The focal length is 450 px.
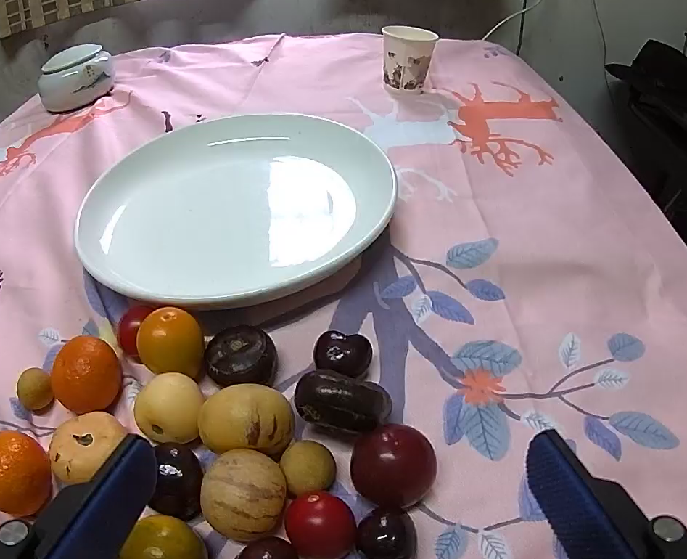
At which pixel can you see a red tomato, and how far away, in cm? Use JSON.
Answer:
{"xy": [319, 525], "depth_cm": 16.3}

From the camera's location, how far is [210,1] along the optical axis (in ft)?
3.492

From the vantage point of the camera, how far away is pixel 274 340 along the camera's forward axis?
0.267 metres

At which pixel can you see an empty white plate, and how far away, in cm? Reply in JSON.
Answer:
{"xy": [236, 208], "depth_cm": 35.6}

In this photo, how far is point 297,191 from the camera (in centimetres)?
36.9

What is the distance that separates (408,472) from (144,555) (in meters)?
0.119

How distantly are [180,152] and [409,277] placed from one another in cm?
25.6

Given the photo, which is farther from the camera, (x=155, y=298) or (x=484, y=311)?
(x=484, y=311)

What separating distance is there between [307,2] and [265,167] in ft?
3.150

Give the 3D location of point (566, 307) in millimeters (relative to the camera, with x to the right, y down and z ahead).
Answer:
(152, 17, 278)

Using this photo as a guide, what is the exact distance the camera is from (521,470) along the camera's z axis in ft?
0.654

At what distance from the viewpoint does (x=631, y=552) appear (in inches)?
2.16

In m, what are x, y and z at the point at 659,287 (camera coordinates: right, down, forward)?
(0.246, 0.002, 0.285)

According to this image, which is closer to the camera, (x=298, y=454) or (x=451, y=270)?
(x=298, y=454)

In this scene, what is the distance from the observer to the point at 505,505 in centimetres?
18.6

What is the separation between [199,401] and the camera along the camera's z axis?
0.684 ft

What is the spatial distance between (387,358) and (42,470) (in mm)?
204

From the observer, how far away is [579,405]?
22.4 cm

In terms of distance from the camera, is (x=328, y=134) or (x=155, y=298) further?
(x=328, y=134)
